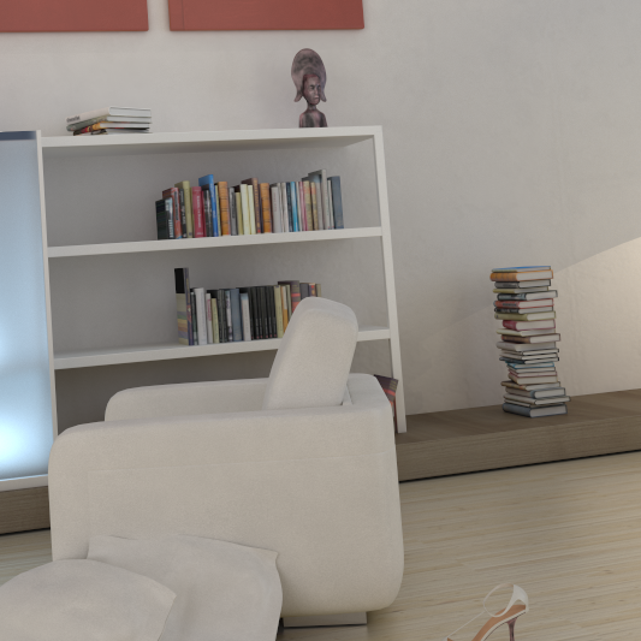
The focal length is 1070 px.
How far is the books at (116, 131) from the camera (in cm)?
480.9
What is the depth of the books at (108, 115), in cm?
481.1
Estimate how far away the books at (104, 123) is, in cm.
480.8
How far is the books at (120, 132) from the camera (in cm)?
480.3
